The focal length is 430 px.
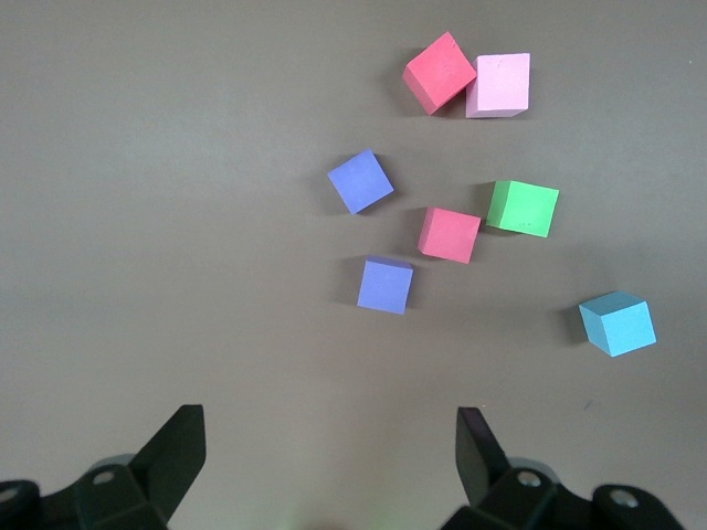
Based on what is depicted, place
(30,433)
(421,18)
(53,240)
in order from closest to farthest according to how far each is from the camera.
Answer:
(421,18), (53,240), (30,433)

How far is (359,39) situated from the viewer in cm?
55.0

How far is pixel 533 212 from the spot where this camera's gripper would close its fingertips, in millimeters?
449

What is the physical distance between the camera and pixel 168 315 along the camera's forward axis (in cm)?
62.1

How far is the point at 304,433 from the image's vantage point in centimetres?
65.2

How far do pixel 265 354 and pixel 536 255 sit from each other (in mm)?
414

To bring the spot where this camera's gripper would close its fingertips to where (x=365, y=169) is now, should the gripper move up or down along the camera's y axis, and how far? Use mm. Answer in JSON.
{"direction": "up", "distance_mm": 185}

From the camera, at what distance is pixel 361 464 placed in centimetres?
66.1

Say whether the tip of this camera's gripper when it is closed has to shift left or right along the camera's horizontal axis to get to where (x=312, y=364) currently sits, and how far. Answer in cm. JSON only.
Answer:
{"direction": "left", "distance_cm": 5.6}

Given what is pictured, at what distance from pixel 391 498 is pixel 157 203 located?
22.32 inches

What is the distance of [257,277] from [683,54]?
634mm

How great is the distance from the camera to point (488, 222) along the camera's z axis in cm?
58.1

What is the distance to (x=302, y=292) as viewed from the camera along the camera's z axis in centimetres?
61.3

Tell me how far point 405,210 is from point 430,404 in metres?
0.292

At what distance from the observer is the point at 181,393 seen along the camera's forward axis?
643 millimetres

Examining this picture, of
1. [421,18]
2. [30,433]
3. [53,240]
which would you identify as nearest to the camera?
[421,18]

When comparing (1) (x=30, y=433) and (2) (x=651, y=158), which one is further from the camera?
(1) (x=30, y=433)

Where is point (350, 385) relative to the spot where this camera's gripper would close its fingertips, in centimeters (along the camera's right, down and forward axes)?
(0.1, 11.1, 47.3)

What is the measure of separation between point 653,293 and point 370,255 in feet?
1.338

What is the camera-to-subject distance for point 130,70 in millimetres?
561

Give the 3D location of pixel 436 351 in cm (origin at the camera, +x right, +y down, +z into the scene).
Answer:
(11.7, 12.0, 62.6)

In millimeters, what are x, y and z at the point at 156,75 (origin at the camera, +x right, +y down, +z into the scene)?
(-266, -257, 562)

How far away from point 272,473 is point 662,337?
2.031 feet

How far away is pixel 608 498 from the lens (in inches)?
3.79

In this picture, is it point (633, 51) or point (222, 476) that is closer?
point (633, 51)

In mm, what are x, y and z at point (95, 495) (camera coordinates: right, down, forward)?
(-60, 52, 98)
